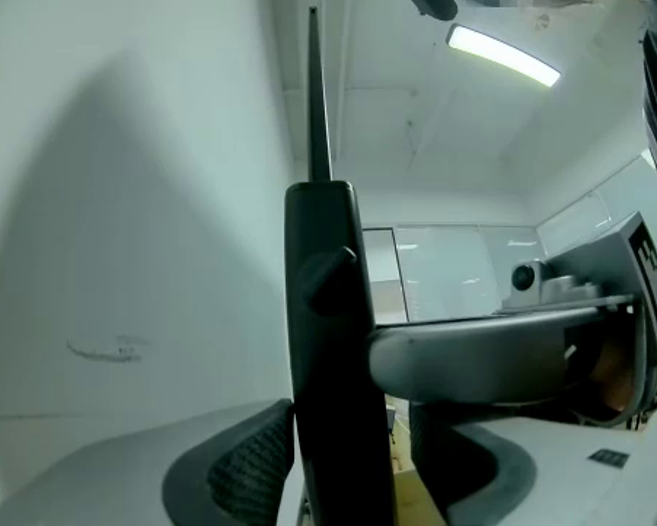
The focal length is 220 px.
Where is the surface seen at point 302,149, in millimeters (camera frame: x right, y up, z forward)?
(-296, 1218, 2274)

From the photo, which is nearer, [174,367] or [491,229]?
[174,367]

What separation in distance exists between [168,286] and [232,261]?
29.6 centimetres

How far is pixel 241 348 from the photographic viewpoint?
0.585 metres

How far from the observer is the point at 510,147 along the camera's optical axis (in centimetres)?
220.6

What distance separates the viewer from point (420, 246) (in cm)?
209.7

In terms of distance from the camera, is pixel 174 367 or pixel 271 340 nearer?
pixel 174 367

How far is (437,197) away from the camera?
2270mm

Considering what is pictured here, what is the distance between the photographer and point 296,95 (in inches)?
68.27

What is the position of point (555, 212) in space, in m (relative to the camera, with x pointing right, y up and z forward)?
(2.697, 0.723, 1.850)

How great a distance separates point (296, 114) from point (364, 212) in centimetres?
115.1

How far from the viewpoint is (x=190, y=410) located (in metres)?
0.305

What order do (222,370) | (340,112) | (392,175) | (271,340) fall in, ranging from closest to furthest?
1. (222,370)
2. (271,340)
3. (340,112)
4. (392,175)

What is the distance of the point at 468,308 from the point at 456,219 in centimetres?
99.0

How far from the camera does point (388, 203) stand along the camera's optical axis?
224.6 cm

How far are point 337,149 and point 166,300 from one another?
7.574ft

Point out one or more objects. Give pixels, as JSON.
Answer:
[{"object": "black stand post", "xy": [328, 357]}]

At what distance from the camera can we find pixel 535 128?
180.5cm
